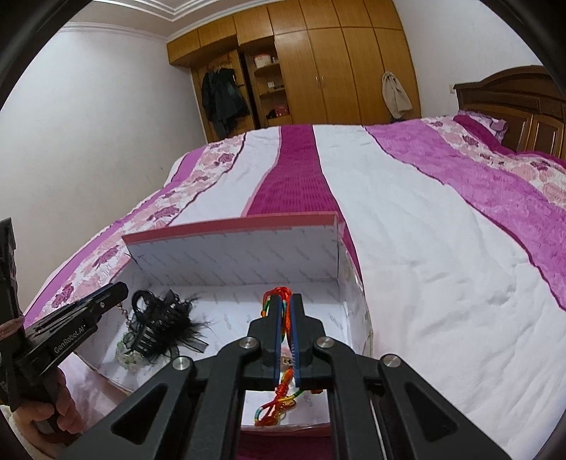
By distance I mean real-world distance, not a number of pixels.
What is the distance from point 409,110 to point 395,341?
2696 mm

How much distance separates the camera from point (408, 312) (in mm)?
165

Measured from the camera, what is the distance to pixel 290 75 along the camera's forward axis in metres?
1.88

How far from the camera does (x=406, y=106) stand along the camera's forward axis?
1.78m

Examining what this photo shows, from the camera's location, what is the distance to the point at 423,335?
141 mm

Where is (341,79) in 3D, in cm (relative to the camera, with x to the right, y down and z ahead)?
(64.8, -184.7, 182.9)

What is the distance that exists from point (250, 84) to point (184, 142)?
1.19 meters

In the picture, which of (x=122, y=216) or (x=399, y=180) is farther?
(x=122, y=216)

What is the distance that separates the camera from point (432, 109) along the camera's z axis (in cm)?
156.5

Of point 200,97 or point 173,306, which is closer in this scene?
point 173,306

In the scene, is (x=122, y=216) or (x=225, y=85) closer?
(x=122, y=216)

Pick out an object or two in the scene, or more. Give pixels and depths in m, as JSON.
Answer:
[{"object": "black feathery hair clip", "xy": [159, 318], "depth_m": 0.169}]

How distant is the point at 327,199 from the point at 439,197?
0.23m

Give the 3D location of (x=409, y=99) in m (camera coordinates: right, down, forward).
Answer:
(1.474, -1.703, 1.775)

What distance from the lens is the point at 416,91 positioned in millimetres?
1696

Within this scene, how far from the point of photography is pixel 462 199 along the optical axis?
0.30 metres

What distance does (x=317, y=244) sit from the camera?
201 mm

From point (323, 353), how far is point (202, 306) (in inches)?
7.50
